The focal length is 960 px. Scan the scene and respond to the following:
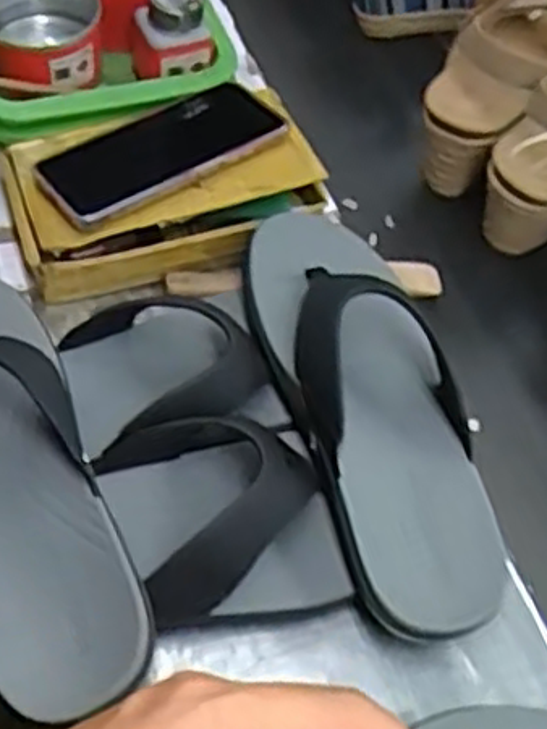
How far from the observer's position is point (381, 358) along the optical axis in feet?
1.754

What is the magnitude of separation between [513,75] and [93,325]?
332 mm

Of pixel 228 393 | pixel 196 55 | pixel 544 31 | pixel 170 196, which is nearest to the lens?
pixel 228 393

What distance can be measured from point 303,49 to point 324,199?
1.043 ft

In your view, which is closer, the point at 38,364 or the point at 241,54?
the point at 38,364

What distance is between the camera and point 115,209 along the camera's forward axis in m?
0.602

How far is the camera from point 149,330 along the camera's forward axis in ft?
1.962

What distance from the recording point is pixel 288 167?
645 mm

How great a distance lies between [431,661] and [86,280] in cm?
31.7

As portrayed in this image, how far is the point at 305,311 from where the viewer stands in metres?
0.558

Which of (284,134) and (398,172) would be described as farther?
(398,172)

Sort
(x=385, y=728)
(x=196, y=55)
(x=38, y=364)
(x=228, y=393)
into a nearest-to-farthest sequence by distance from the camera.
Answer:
(x=385, y=728)
(x=38, y=364)
(x=228, y=393)
(x=196, y=55)

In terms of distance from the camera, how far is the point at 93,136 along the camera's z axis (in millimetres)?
664

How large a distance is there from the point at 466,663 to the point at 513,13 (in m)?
0.524

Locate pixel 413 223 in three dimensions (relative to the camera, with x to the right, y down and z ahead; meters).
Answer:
(0.115, -0.116, 0.798)

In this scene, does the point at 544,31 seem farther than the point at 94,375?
Yes

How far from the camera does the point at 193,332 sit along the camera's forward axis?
60.3 centimetres

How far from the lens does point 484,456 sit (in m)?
0.652

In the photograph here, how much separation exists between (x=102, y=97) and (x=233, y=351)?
254mm

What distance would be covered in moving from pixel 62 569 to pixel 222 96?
0.395 m

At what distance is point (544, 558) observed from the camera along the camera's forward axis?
648mm

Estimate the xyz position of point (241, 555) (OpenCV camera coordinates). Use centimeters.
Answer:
(-1.7, 9.7, 49.0)

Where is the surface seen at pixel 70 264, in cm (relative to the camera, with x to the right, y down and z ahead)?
(-13.2, -6.5, 61.1)
